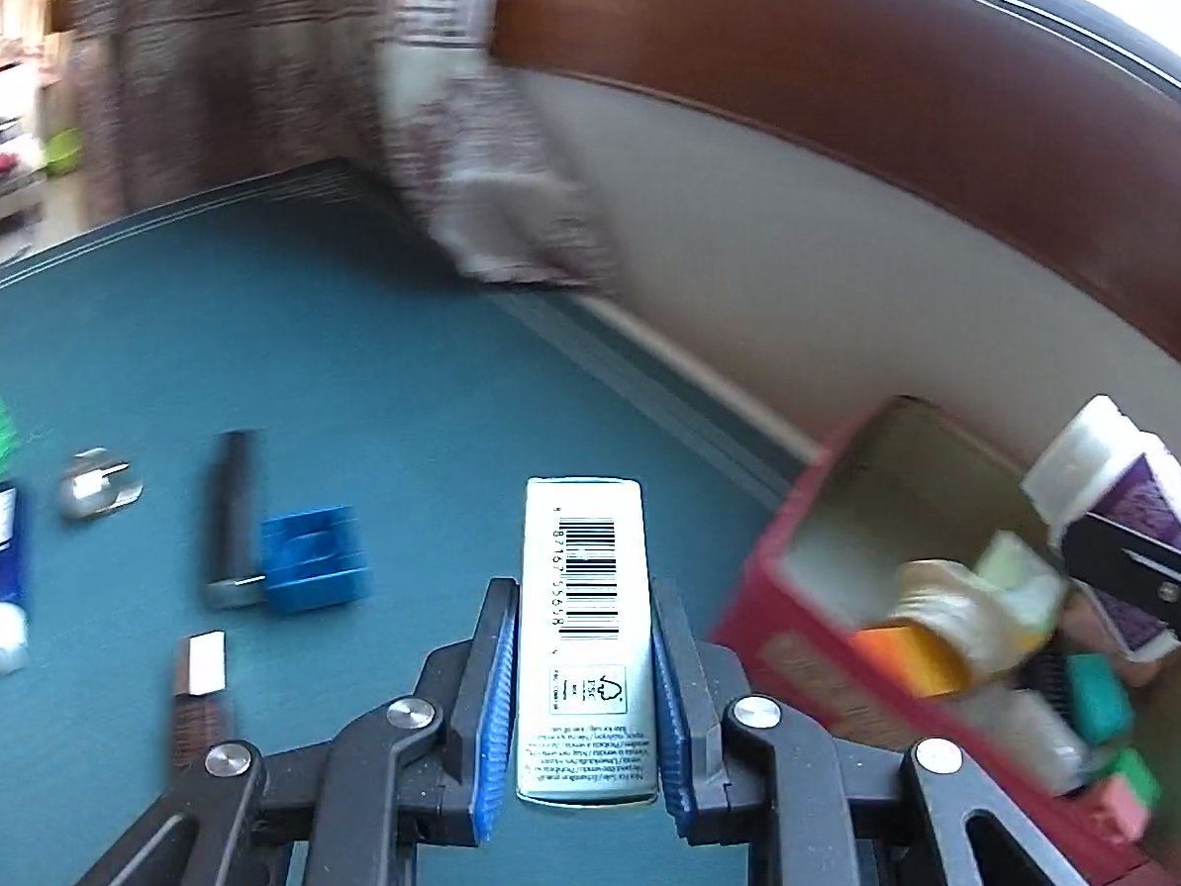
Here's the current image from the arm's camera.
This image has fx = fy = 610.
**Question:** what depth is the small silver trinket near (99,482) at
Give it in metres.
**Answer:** Roughly 0.202 metres

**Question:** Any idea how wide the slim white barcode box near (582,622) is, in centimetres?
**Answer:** Roughly 2.3 centimetres

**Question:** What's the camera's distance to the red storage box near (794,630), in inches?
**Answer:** Roughly 7.1 inches

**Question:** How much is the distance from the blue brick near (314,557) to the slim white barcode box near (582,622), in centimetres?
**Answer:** Roughly 13.9 centimetres

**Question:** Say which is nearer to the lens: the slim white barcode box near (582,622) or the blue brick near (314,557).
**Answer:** The slim white barcode box

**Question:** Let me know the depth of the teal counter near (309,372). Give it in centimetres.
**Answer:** Roughly 30.0 centimetres

